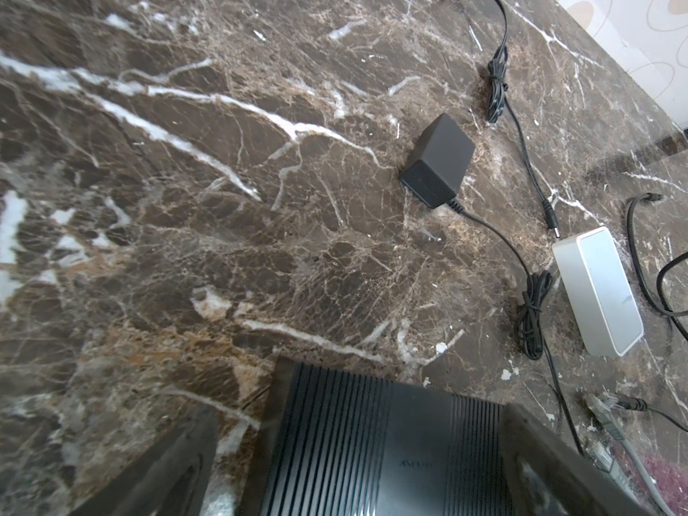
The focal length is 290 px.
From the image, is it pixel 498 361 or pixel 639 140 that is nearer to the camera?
pixel 498 361

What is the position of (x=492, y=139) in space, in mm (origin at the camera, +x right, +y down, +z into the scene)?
(137, -101, 260)

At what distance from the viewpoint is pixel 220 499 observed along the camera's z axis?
12.2 cm

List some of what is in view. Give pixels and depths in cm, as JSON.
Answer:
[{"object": "table", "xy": [171, 223], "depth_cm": 13.6}]

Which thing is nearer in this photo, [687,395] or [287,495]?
[287,495]

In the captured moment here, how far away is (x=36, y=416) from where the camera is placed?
0.11 meters

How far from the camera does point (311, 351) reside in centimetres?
15.0

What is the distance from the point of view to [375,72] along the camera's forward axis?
0.696 feet

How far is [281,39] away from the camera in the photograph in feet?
0.60

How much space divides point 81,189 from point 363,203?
0.14 metres

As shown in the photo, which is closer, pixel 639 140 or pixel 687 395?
pixel 687 395

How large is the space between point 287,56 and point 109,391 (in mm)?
187

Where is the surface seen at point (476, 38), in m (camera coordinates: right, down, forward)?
(0.133, -0.205, 0.283)

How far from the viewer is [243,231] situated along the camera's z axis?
148 millimetres

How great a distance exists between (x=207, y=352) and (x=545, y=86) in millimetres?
425

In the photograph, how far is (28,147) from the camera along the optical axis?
0.394 ft

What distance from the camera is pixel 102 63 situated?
137mm

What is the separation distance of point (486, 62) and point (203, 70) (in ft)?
0.87
